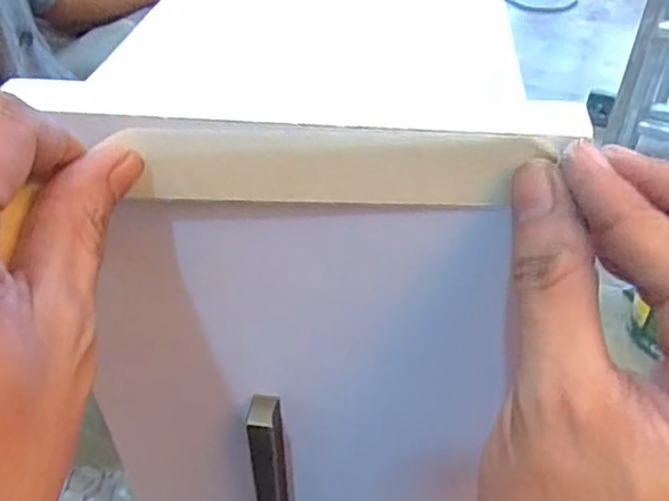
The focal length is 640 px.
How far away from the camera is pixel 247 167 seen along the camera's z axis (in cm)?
19.8

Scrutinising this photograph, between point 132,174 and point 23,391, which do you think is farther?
point 132,174

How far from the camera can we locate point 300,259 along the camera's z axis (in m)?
0.240

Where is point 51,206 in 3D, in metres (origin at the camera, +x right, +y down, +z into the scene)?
(-0.076, -0.012, 0.169)

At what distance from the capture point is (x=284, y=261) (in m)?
0.241

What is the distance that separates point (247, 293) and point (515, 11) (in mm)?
2427

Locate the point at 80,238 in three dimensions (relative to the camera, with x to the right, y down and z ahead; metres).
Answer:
(-0.068, -0.003, 0.168)

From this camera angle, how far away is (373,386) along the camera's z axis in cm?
27.5

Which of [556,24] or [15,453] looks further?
[556,24]

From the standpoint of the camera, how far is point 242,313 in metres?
0.257

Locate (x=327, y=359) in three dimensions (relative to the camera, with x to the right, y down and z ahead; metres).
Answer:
(-0.003, 0.046, 0.270)

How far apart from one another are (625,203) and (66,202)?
0.147 meters

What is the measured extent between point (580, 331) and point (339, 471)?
0.176 m

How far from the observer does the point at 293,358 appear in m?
0.271

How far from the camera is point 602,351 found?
173mm

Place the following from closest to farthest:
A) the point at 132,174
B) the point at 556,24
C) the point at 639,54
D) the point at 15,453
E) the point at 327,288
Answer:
1. the point at 15,453
2. the point at 132,174
3. the point at 327,288
4. the point at 639,54
5. the point at 556,24

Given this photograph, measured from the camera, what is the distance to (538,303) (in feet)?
0.583

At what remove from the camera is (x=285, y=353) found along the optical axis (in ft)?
0.885

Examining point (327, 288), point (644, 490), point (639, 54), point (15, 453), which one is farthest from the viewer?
point (639, 54)

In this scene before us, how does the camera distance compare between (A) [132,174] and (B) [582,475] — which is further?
(A) [132,174]

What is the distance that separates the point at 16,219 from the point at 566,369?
0.153 m

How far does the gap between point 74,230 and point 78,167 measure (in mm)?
21
